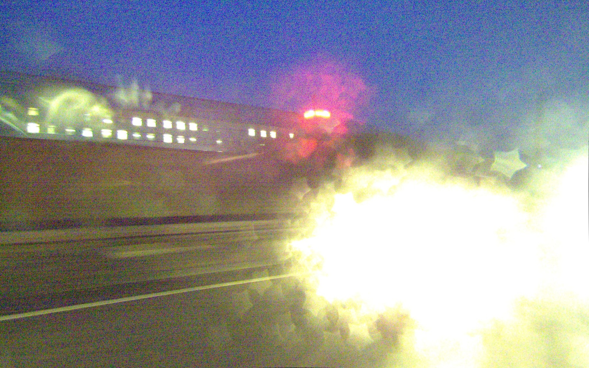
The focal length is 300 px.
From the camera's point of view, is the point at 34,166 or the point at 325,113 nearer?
the point at 34,166

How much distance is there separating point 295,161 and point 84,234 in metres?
4.63

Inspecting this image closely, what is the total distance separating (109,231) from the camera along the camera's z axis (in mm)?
4844

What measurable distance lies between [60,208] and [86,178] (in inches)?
25.1

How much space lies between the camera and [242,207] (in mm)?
7085

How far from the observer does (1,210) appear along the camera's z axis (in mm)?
4976

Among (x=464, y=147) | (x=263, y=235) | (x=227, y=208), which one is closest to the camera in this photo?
(x=227, y=208)

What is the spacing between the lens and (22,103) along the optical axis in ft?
207

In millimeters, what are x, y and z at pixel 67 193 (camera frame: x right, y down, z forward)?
(-4107, 134, 5404)

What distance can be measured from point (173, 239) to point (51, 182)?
7.66 feet

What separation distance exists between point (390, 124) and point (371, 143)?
0.88 metres

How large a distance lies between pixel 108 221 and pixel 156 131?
7828cm

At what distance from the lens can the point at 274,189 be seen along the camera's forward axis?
7.49m

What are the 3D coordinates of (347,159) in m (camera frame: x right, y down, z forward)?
(1.46, -0.75, 8.68)

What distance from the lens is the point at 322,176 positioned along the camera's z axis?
322 inches

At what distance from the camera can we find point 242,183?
23.1 ft

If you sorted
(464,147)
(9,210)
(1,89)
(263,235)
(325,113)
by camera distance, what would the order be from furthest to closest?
(1,89), (464,147), (325,113), (263,235), (9,210)

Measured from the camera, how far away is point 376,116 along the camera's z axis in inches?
361

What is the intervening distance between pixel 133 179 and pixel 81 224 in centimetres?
117

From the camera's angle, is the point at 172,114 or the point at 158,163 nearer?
the point at 158,163

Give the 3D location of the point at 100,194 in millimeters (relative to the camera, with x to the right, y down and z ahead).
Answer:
(-3683, 152, 5667)

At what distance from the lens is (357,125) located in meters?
8.73

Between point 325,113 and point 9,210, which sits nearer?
point 9,210
